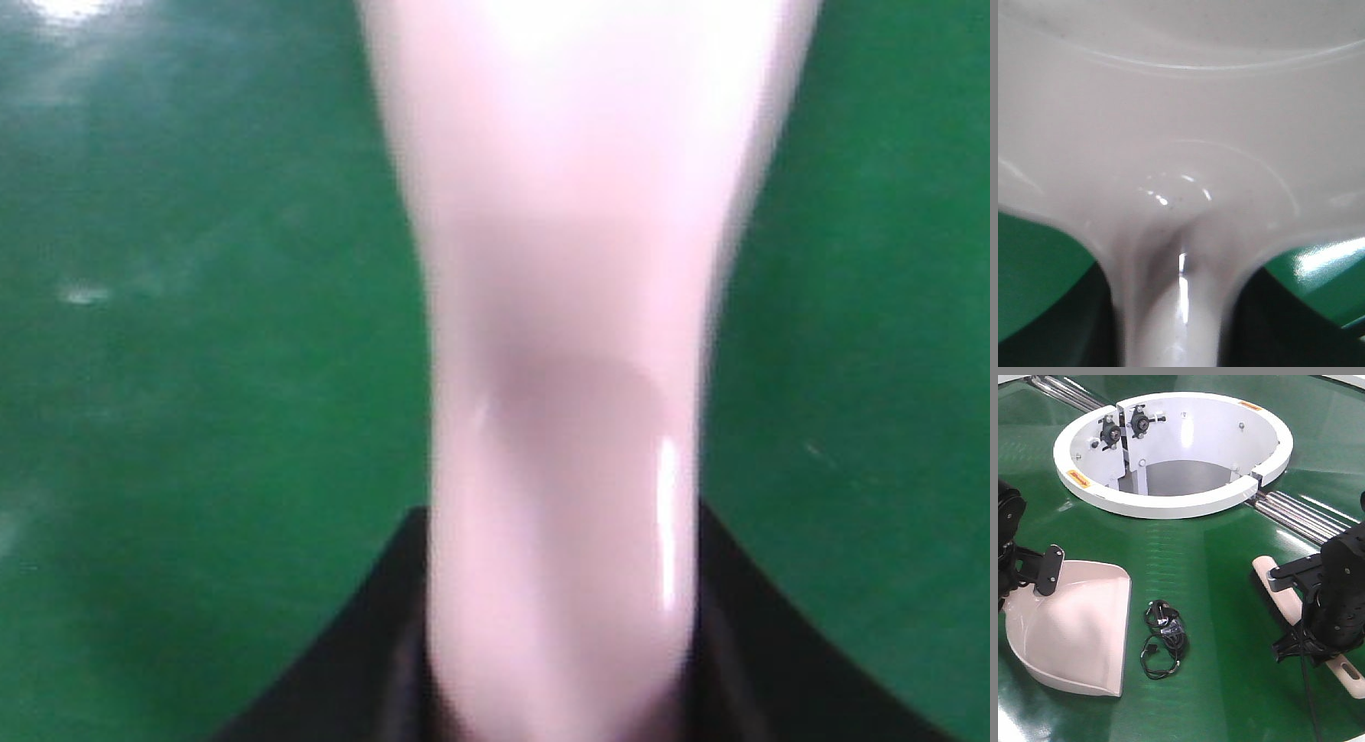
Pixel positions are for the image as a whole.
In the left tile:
1. depth from camera for the broom handle seen at (568, 477)
A: 5 centimeters
B: 7 centimeters
C: 14 centimeters
D: 10 centimeters
D
2. Straight-line distance, the spot at pixel (721, 484) to the spot at pixel (570, 287)?
A: 8 centimeters
B: 11 centimeters
A
3. If I'm looking through this camera, how far away is the spot at pixel (570, 287)?
A: 5 centimeters
B: 10 centimeters
B
4. What's the range from the camera to the spot at pixel (336, 16)?
A: 14 centimeters
B: 7 centimeters
A
